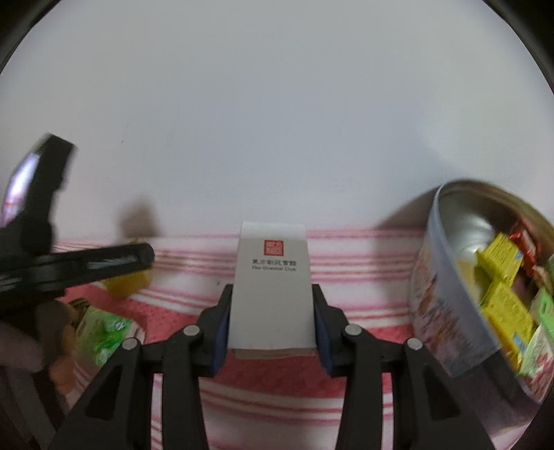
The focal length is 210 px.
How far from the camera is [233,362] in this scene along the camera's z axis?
0.14 m

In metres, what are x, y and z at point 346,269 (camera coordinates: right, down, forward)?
(0.073, 0.027, 0.202)

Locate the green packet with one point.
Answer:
(100, 332)

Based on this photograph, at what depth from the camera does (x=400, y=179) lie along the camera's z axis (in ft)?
0.66

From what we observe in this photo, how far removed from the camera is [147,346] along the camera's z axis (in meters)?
0.07

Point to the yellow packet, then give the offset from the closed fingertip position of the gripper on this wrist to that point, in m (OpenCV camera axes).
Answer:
(127, 283), offset (-0.168, 0.010, 0.064)

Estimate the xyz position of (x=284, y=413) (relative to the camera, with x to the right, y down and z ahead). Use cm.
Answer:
(0.7, 11.9, 11.1)

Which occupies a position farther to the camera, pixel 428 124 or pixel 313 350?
pixel 428 124

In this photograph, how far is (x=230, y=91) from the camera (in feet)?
0.52

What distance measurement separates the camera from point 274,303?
101 millimetres

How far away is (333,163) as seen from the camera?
203 millimetres

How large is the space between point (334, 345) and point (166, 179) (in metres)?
0.26

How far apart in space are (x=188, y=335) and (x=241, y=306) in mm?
33

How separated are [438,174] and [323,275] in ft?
0.62

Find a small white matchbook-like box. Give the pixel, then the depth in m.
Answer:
[272, 287], 0.107 m

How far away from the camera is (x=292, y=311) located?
99mm

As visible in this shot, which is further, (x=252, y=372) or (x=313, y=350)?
(x=252, y=372)

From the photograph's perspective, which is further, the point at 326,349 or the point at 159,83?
the point at 159,83

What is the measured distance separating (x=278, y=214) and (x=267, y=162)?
68mm

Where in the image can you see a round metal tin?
(446, 277)

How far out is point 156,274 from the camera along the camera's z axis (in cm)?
22.5
